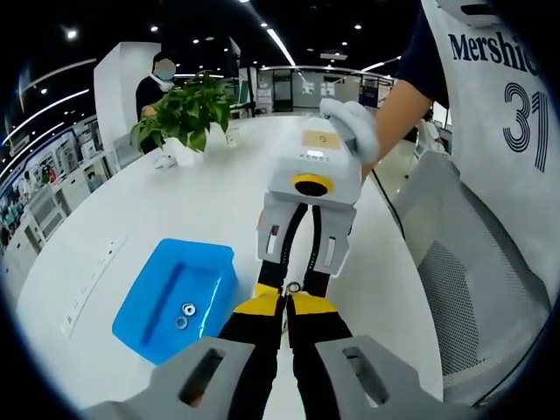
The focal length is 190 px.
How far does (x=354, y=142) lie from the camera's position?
0.122 meters

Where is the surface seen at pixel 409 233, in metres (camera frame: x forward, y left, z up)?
(0.308, -0.250, -0.043)

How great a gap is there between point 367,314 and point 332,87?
263.67 inches

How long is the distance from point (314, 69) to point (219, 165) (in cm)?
635.8

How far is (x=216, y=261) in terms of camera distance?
237 millimetres

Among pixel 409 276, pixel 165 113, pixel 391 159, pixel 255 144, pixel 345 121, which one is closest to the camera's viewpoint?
pixel 345 121

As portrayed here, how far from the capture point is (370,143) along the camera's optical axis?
0.116 m

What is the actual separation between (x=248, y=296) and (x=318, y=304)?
15.5 centimetres

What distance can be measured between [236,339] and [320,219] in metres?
0.126

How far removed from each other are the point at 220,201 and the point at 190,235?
0.119 meters

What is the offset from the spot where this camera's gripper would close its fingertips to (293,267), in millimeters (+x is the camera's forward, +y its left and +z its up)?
(146, -11, -23)

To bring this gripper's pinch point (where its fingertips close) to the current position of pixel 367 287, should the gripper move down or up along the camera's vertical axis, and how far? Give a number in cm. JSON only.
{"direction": "down", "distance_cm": 4.7}

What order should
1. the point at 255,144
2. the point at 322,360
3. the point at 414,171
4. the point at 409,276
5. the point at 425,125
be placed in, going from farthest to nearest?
the point at 425,125 > the point at 255,144 > the point at 414,171 > the point at 409,276 > the point at 322,360

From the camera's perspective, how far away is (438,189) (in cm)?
25.7

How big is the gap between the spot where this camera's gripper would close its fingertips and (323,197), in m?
0.079

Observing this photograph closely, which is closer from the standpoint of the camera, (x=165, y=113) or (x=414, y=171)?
(x=414, y=171)

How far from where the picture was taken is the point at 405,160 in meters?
2.883

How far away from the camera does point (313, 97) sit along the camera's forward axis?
541.7 cm

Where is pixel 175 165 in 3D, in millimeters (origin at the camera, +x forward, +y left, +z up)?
(640, 437, 185)

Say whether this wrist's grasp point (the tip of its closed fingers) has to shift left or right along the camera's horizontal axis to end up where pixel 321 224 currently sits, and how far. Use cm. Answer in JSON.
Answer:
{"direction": "right", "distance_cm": 3.0}

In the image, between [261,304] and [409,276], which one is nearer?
[261,304]

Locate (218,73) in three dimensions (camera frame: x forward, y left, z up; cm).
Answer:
(430.9, 203.9, 431.6)

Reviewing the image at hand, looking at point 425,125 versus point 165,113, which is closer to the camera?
point 165,113

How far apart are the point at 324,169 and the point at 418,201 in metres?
0.314

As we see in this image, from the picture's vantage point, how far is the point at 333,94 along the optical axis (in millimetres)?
5211

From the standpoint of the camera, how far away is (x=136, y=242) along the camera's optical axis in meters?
0.295

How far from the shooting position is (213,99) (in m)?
0.505
